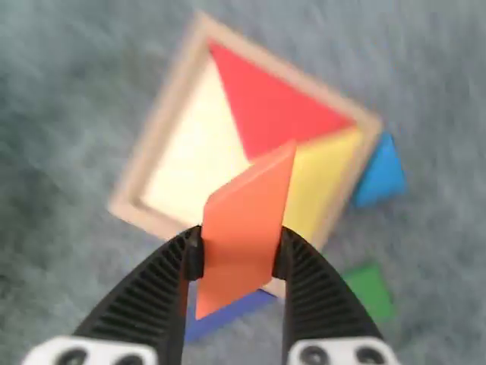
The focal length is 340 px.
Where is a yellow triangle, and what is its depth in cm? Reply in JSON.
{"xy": [323, 175], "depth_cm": 20.3}
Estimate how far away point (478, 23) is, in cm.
21.1
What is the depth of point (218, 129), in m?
0.204
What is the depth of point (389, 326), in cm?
22.4
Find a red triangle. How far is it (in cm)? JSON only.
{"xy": [266, 106], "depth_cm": 19.8}
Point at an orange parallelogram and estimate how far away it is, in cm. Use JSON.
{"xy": [243, 217], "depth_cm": 11.9}
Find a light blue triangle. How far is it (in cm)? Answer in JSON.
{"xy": [380, 179], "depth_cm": 20.6}
